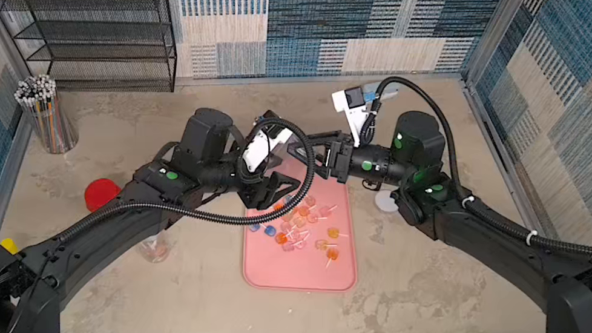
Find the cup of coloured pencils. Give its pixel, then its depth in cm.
(40, 93), 95.9 cm
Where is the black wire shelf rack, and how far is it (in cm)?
(87, 22), 112.5 cm
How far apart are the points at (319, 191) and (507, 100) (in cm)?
53.5
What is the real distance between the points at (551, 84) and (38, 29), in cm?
115.2
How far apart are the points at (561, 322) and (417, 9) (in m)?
0.831
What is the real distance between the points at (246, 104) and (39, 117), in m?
0.495
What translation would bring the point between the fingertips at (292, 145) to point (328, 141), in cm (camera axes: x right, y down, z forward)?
4.7, -0.8, -6.5
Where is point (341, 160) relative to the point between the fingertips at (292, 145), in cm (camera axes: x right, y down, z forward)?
6.5, 2.0, -7.3
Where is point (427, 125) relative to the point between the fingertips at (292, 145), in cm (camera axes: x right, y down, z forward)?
17.7, -3.3, -11.7
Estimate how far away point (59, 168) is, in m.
1.067
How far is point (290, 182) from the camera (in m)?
0.738
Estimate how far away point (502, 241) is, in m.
0.532
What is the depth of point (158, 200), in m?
0.571
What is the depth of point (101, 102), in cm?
119.7
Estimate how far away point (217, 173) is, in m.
0.681
